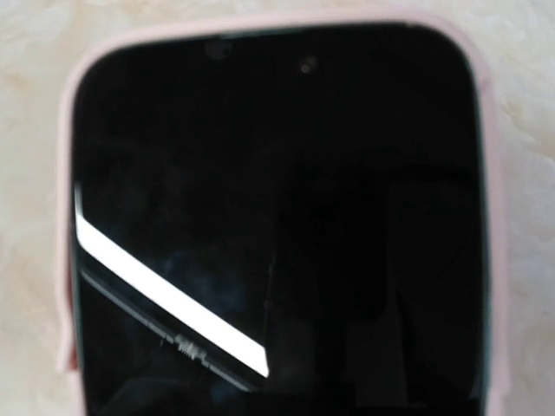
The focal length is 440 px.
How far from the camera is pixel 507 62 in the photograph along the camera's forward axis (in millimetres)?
212

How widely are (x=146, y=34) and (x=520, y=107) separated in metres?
0.194

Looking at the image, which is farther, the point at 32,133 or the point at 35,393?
the point at 32,133

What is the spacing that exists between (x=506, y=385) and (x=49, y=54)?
0.265 metres

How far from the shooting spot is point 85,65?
20.8cm

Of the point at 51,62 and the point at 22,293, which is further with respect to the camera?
the point at 51,62

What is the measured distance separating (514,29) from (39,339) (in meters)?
0.283

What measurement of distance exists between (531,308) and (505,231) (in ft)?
0.114

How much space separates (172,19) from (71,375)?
0.177m

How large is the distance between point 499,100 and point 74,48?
0.219 meters

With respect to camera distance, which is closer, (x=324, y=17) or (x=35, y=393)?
(x=35, y=393)

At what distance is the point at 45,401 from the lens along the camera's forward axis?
15.4 cm

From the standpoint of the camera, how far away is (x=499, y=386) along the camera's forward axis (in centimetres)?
15.8

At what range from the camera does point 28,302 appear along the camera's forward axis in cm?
16.8

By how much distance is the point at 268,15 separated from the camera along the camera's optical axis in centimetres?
21.9

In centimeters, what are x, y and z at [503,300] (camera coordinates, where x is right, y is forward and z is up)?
(9.6, 17.0, -3.8)

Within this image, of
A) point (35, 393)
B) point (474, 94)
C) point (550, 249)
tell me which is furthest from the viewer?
point (474, 94)

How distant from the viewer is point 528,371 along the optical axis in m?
0.160

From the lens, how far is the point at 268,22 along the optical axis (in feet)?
0.713

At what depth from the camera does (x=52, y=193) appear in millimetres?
184

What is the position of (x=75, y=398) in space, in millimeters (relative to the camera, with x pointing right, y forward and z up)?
(-77, 155, -74)

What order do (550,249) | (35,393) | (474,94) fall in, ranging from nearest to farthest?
(35,393), (550,249), (474,94)

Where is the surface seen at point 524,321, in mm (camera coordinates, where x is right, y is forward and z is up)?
(105, 167, -47)
